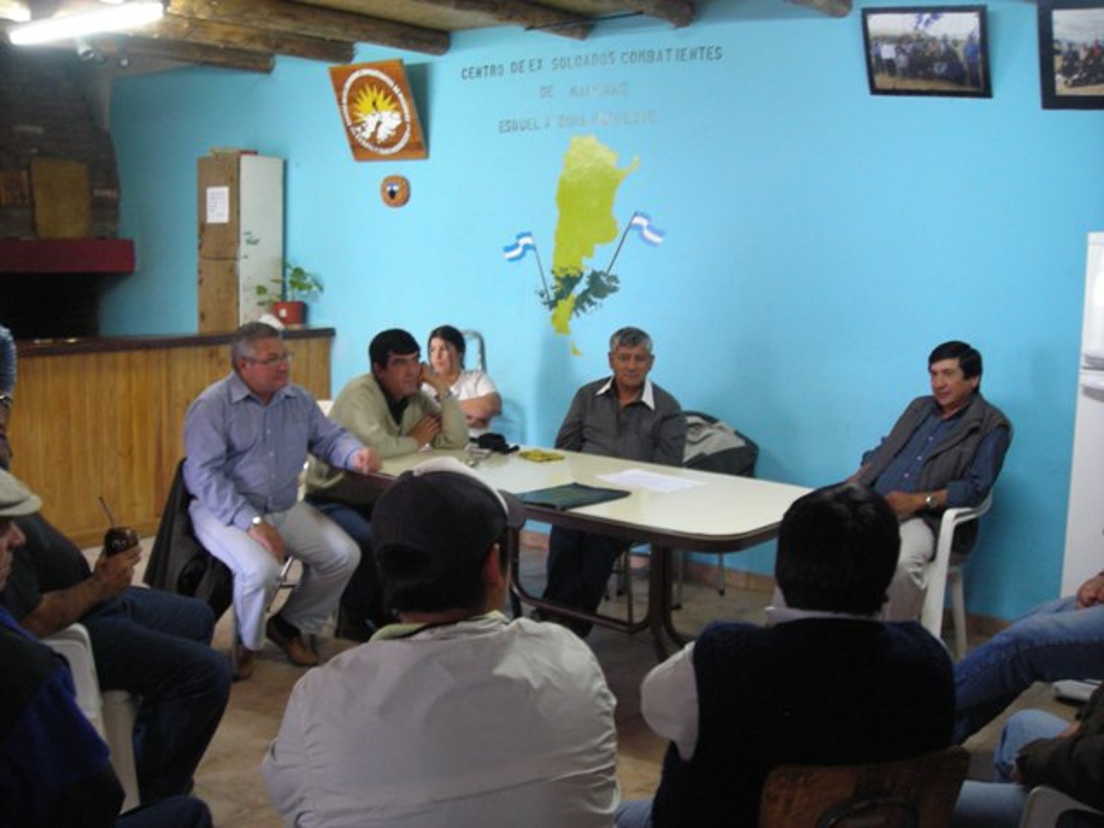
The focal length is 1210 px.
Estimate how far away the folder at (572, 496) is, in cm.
400.4
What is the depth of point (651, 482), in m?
4.30
